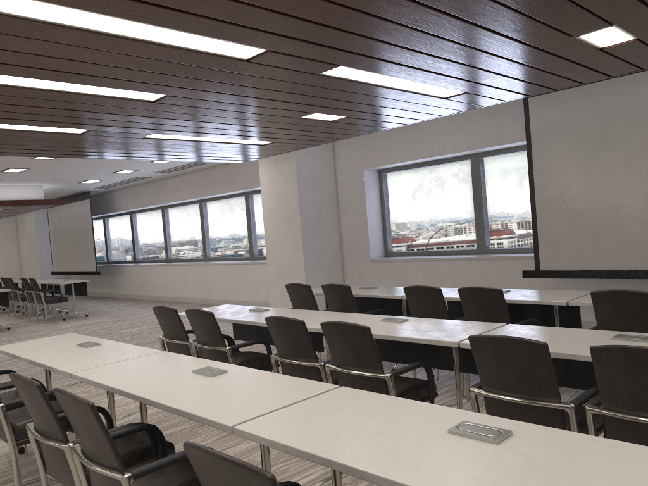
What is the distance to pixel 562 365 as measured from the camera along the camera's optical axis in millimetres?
3251

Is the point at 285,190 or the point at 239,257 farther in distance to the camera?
the point at 239,257

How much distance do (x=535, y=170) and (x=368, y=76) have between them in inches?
125

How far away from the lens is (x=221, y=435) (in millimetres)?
4164

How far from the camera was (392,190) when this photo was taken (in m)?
9.00

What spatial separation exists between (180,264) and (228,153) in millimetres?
6698

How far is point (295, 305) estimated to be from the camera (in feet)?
19.1

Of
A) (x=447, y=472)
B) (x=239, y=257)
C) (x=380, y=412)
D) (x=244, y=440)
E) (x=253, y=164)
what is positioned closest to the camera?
(x=447, y=472)

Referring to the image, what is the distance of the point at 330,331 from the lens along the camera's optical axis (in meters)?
3.25

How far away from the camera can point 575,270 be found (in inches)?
237

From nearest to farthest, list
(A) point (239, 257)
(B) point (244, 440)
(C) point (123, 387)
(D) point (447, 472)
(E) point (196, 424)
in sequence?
1. (D) point (447, 472)
2. (C) point (123, 387)
3. (B) point (244, 440)
4. (E) point (196, 424)
5. (A) point (239, 257)

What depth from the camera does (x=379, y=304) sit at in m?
6.16

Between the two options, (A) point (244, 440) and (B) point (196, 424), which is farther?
(B) point (196, 424)

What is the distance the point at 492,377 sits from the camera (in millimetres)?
2591

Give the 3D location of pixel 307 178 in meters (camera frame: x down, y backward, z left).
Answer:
(-1.01, -8.81, 0.26)

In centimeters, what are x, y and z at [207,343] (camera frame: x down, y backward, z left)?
(77, -431, 89)

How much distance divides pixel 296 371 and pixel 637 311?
7.11 ft

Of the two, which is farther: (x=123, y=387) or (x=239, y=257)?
(x=239, y=257)

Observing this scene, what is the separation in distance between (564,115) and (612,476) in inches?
208

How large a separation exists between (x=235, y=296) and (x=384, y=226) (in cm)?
394

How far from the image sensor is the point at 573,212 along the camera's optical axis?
599 cm

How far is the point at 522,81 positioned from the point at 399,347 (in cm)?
223

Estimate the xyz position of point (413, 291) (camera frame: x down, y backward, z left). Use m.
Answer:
(0.40, -4.66, -0.74)
